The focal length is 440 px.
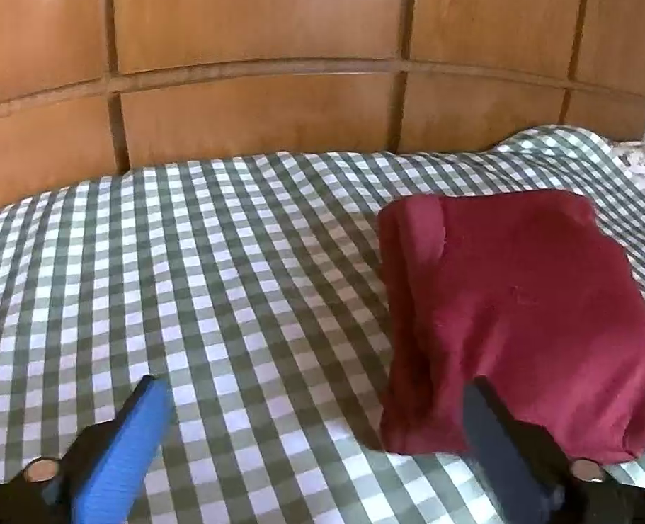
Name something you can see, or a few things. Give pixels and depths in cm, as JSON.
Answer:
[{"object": "dark red garment", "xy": [522, 321], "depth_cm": 28.2}, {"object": "green-and-white checked bedspread", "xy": [146, 292], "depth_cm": 34.5}]

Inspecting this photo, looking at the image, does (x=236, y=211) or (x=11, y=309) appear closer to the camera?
(x=11, y=309)

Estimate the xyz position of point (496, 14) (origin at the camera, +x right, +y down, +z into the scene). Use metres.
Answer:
(0.277, -0.395, 0.581)

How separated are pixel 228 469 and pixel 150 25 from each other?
1.525 ft

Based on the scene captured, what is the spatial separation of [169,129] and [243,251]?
22.7 centimetres

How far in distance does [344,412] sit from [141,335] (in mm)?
157

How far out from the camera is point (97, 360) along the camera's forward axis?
281 millimetres

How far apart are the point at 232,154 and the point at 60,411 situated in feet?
1.335

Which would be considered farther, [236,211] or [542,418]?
[236,211]

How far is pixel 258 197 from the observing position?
0.477 meters

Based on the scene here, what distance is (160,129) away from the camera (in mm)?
506

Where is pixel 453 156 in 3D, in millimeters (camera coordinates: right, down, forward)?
(194, -156, 620)

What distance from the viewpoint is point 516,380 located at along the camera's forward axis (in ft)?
0.819

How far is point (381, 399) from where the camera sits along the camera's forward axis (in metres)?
0.273

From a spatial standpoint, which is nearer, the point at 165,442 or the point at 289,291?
the point at 165,442

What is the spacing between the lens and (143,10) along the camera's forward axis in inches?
16.31

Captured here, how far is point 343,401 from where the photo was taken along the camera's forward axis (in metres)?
0.270

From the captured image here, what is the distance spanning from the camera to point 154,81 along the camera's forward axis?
471 mm
